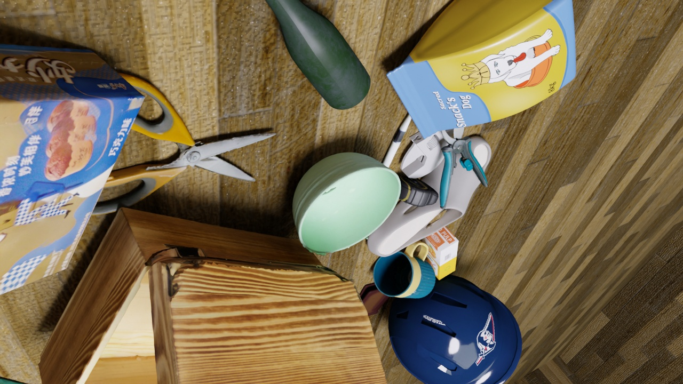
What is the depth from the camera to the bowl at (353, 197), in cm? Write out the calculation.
Edge pixels: (292, 198), (399, 198)
Physical size parallel to the image plane ≈ 14.0 cm
Size in pixels = 399 − 292 = 107 px
Focal length ≈ 490 px
Depth = focal length × physical size / size in pixels = 490 × 14.0 / 107 = 64.1 cm
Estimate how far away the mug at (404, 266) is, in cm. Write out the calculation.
Edge pixels: (372, 272), (434, 272)
Physical size parallel to the image plane ≈ 11.7 cm
Size in pixels = 434 − 372 = 62 px
Depth = focal length × physical size / size in pixels = 490 × 11.7 / 62 = 92.5 cm
